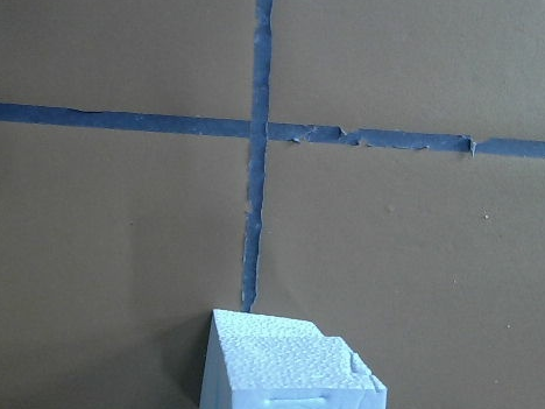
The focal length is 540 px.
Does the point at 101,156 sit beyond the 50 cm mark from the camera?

No

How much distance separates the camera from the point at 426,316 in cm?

Around 33.3 cm

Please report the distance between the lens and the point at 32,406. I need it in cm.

Around 30.2 cm

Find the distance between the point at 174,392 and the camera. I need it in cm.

Around 31.4 cm

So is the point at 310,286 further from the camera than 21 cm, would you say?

Yes

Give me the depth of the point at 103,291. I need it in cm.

Around 30.3 cm

